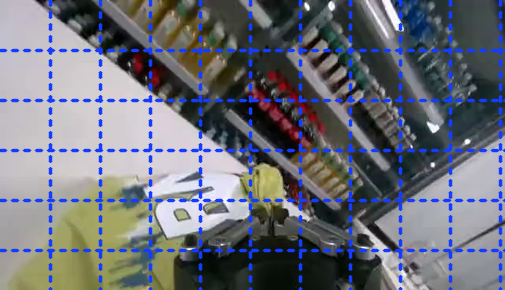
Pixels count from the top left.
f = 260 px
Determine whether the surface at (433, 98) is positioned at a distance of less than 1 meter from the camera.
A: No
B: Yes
A
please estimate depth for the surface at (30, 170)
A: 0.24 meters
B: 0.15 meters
A
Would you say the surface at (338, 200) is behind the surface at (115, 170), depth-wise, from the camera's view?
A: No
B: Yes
B
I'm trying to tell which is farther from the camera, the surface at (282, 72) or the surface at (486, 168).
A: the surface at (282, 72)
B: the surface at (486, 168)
B
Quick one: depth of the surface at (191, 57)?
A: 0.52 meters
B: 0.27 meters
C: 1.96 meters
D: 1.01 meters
D
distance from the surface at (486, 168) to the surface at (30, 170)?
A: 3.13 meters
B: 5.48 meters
A
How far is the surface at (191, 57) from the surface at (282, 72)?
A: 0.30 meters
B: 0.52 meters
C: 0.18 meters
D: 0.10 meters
B
